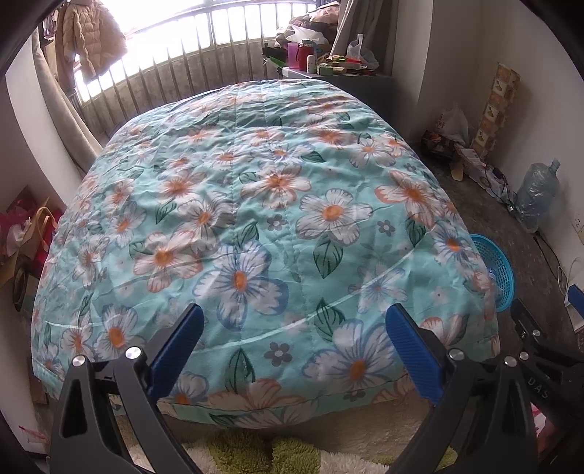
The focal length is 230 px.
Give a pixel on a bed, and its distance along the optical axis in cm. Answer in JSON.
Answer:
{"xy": [256, 204], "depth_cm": 21.1}

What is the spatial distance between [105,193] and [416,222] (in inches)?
16.07

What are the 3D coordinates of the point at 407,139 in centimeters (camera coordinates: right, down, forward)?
(72.5, -67.3, 117.2)

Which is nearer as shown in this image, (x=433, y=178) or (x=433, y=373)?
(x=433, y=373)

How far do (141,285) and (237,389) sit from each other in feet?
0.39

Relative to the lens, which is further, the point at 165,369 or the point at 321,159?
the point at 321,159

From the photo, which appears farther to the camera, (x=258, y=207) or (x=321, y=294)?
(x=258, y=207)

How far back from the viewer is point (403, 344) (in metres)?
0.09

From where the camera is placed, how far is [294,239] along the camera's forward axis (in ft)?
0.62

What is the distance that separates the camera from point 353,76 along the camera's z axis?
2.806 ft

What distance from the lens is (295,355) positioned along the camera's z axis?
14.2cm

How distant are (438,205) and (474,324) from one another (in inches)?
5.10

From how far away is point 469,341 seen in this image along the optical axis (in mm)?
144

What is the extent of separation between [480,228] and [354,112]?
3.096ft

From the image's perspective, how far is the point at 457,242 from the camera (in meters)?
0.18

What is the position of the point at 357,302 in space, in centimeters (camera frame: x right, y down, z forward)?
(5.0, 4.3, 16.3)

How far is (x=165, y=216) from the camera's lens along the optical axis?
0.21 metres

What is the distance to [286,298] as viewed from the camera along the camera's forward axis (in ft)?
0.54
